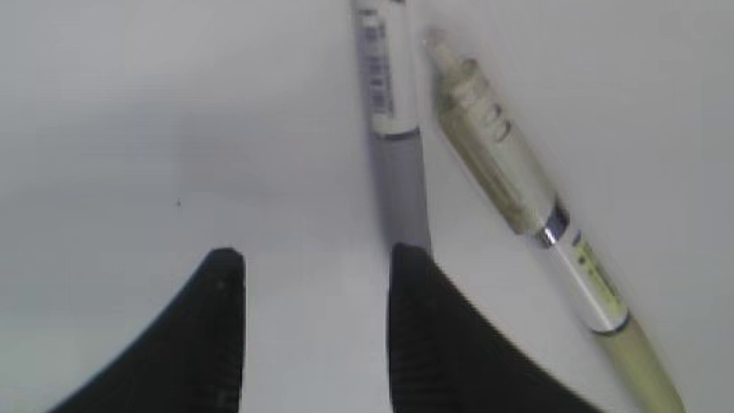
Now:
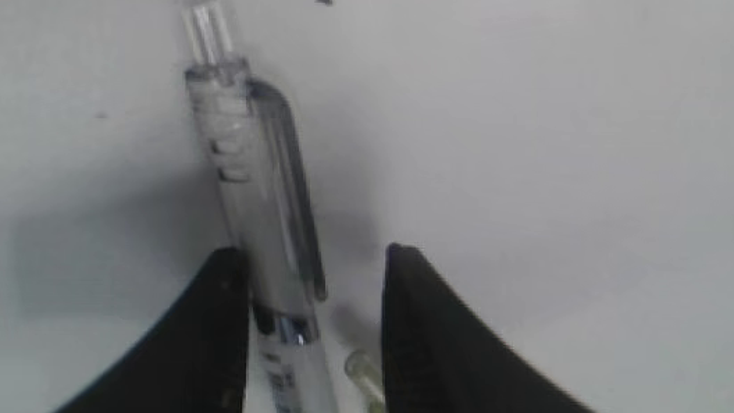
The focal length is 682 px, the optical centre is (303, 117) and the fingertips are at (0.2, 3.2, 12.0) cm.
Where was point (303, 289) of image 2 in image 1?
out of view
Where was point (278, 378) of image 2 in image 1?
[373, 30]
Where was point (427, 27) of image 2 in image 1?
out of view
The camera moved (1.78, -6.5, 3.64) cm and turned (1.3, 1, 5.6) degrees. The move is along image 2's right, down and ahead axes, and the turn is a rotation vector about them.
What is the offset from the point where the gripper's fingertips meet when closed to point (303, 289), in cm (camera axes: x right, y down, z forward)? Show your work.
Match in image 1: out of view, so can't triangulate
Depth ~ 12.2 cm
Right of the camera = (x - centre x) * depth / focal length = (303 - 303) * 12.2 / 682 = 0.0 cm
Down from the camera = (y - centre y) * depth / focal length = (289 - 117) * 12.2 / 682 = 3.1 cm
Offset = (right, down, depth) - fingertips = (0.0, 3.1, 12.2) - (0.2, 3.2, 12.0) = (-0.2, -0.1, 0.2) cm
If I closed now, would that point be between the fingertips? yes
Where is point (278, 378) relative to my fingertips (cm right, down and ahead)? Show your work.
Match in image 1: (373, 30)
Lens distortion: small
Corrected for the turn = (373, 30) rotated by (-1.3, -1, -5.6) degrees = (353, 40)
Disparity in y = 40 - 378 = -338 px
Pixels from centre = 40 - 117 = -77 px
Depth = (focal length * move down - pixels from centre * move ahead) / disparity = (682 * (-6.5) - (-77) * 3.64) / (-338) = (-4433 - (-280.28)) / (-338) = -4152.72 / (-338) = 12.3 cm
Right of the camera = (x - centre x) * depth / focal length = (278 - 303) * 12.3 / 682 = -0.5 cm
Down from the camera = (y - centre y) * depth / focal length = (378 - 117) * 12.3 / 682 = 4.7 cm
Offset = (right, down, depth) - fingertips = (-0.5, 4.7, 12.3) - (0.2, 3.2, 12.0) = (-0.7, 1.5, 0.3) cm
If I closed now, would that point be between the fingertips? maybe
